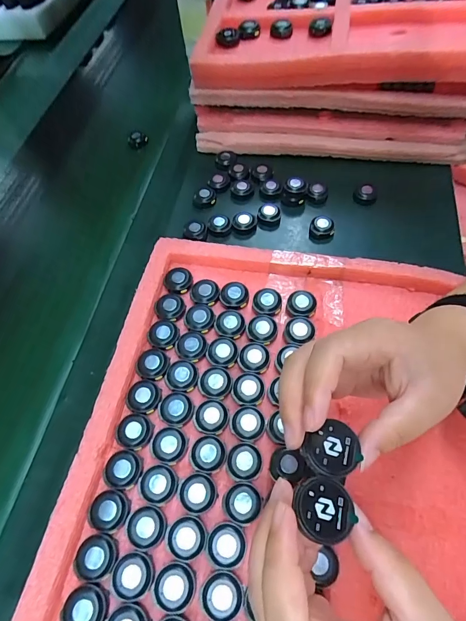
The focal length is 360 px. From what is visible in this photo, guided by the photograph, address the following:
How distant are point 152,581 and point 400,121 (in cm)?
55.8

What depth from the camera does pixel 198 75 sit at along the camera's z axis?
467 millimetres

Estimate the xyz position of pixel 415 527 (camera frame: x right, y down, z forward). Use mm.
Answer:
(140, 166, 279)

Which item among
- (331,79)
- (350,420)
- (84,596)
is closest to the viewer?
(84,596)

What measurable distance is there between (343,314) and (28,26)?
898mm

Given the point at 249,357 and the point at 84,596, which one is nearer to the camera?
the point at 84,596

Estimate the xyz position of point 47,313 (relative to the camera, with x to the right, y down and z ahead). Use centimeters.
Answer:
(-28.6, 0.4, 56.0)

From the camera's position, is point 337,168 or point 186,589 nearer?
point 186,589

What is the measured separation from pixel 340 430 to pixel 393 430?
1.12 inches

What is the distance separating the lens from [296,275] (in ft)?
1.284

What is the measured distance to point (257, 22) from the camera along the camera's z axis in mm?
493

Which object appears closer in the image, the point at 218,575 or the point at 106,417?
the point at 218,575

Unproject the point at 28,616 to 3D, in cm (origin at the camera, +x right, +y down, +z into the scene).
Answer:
(-13.9, 20.7, 24.6)

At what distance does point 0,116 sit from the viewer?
2.466 ft

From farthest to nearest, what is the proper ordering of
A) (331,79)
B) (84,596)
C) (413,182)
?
(413,182) > (331,79) > (84,596)

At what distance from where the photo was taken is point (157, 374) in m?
0.336

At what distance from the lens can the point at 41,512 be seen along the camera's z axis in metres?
0.312

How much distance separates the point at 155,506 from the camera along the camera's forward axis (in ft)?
0.936

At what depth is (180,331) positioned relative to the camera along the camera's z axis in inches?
14.41

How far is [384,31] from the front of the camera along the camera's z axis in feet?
1.511

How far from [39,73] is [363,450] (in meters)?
0.964

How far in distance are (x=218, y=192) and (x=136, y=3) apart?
949 millimetres

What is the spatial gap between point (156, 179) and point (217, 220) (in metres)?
0.146
